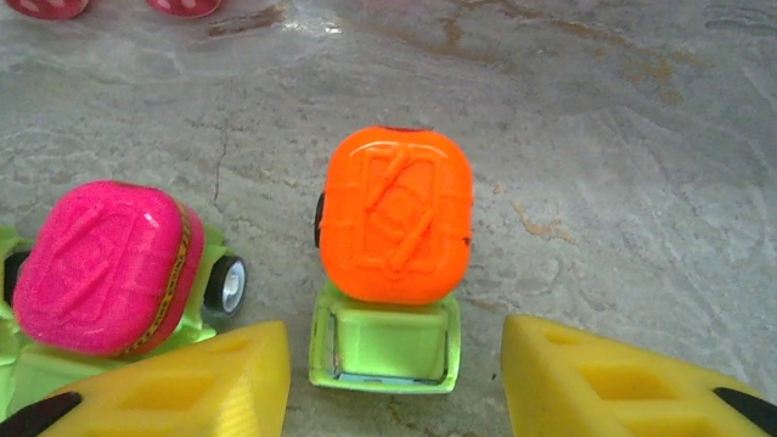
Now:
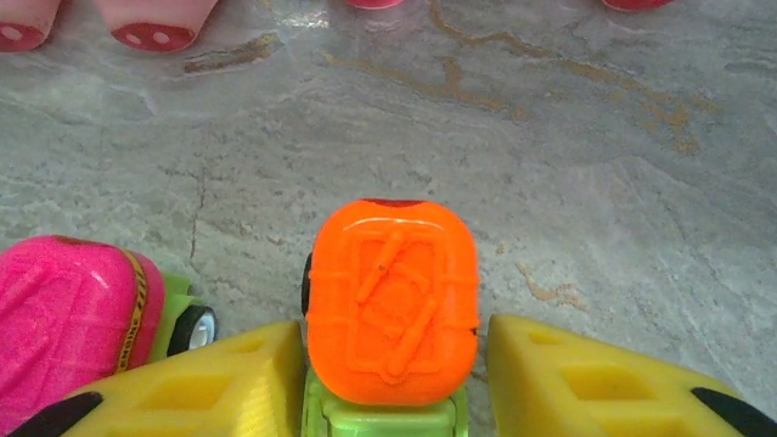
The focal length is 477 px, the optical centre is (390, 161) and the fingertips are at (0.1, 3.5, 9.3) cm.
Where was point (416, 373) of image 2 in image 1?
[414, 271]
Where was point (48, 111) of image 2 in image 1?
[86, 72]
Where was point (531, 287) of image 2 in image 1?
[525, 223]
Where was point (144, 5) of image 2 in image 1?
out of view
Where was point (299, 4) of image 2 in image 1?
out of view
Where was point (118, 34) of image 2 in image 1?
out of view
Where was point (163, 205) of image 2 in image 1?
[190, 153]
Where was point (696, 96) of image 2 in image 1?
[678, 51]
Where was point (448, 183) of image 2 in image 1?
[448, 131]
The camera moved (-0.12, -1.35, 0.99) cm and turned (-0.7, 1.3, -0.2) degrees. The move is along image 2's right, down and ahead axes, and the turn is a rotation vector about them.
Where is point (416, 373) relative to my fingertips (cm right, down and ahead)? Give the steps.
Match in image 1: (414, 271)
Lens distortion: small
Corrected for the turn = (414, 271) rotated by (0.7, -1.3, 0.2) degrees = (403, 265)
Shift in y = 265 - 373 = -108 px
Pixels from centre = 265 - 161 = 104 px
Depth = (focal length * move down - pixels from centre * move ahead) / shift = (477 * (-1.35) - 104 * 0.99) / (-108) = (-643.95 - 102.96) / (-108) = -746.91 / (-108) = 6.9 cm
Right of the camera = (x - centre x) * depth / focal length = (416 - 390) * 6.9 / 477 = 0.4 cm
Down from the camera = (y - centre y) * depth / focal length = (373 - 161) * 6.9 / 477 = 3.1 cm
From the fingertips = (right, down, depth) - fingertips = (0.4, 3.1, 6.9) - (0.1, 3.5, 9.3) = (0.3, -0.4, -2.4) cm
Between the fingers? maybe
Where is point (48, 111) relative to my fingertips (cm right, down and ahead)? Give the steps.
Match in image 1: (86, 72)
Lens distortion: small
Corrected for the turn = (86, 72) rotated by (0.7, -1.3, 0.2) degrees = (70, 63)
Shift in y = 63 - 111 = -48 px
Pixels from centre = 63 - 161 = -98 px
Depth = (focal length * move down - pixels from centre * move ahead) / shift = (477 * (-1.35) - (-98) * 0.99) / (-48) = (-643.95 - (-97.02)) / (-48) = -546.93 / (-48) = 11.4 cm
Right of the camera = (x - centre x) * depth / focal length = (48 - 390) * 11.4 / 477 = -8.2 cm
Down from the camera = (y - centre y) * depth / focal length = (111 - 161) * 11.4 / 477 = -1.2 cm
From the fingertips = (right, down, depth) - fingertips = (-8.2, -1.2, 11.4) - (0.1, 3.5, 9.3) = (-8.3, -4.7, 2.1) cm
Between the fingers? no
